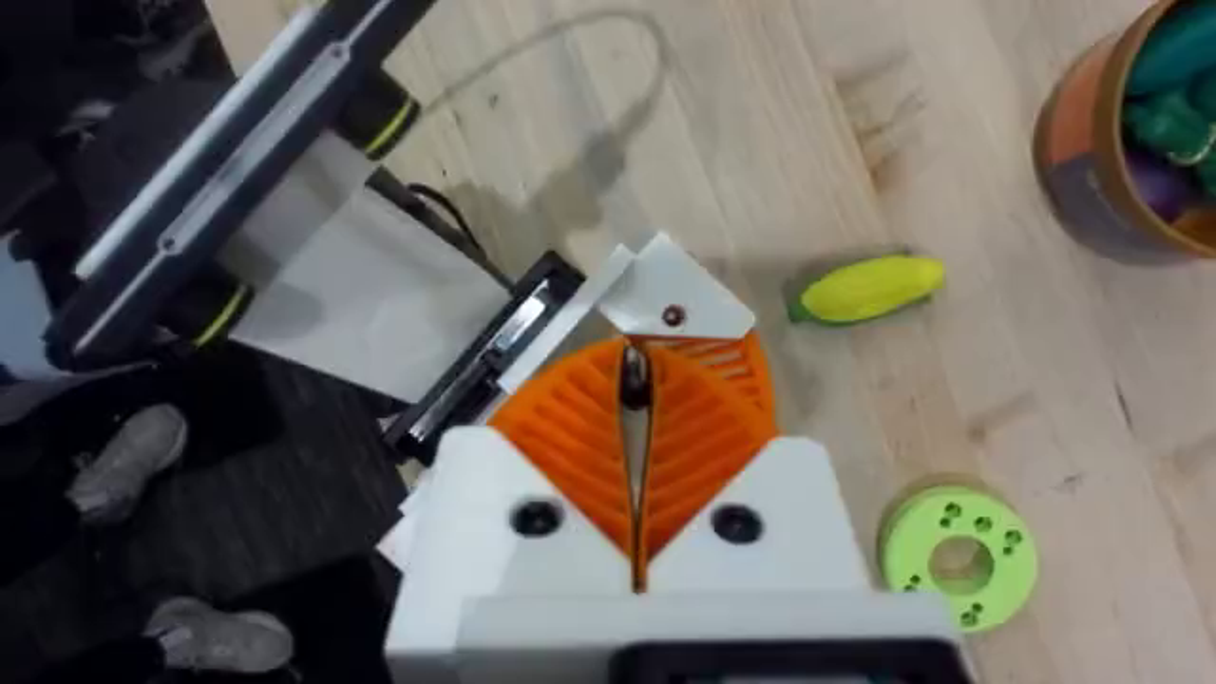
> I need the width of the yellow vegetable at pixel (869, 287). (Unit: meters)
About 0.035 meters.
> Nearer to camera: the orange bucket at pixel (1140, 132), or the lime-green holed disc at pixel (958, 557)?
Going with the orange bucket.
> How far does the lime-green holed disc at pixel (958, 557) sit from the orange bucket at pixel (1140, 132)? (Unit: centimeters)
Approximately 26.4 centimeters.
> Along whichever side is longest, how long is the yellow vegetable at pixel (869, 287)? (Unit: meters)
I make the yellow vegetable at pixel (869, 287) about 0.091 meters.
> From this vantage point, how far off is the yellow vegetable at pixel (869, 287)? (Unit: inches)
15.9 inches.
